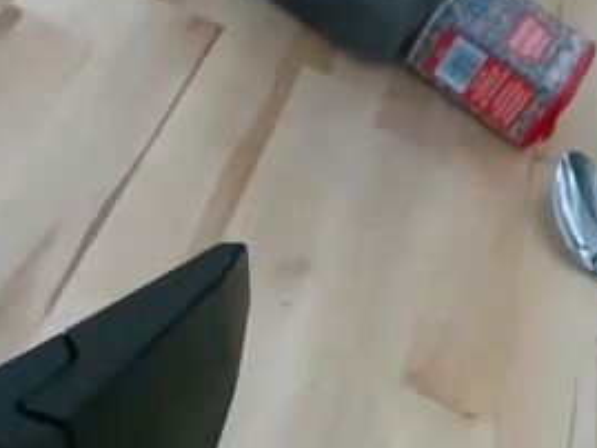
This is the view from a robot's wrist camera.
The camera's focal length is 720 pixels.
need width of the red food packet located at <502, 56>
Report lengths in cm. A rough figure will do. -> My estimate is 8 cm.
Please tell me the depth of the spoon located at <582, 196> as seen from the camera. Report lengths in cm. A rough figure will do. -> The camera is 37 cm from the spoon located at <582, 196>.
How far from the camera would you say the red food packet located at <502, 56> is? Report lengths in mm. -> Somewhere near 363 mm.
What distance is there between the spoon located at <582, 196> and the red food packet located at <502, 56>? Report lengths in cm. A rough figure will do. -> Somewhere around 8 cm.
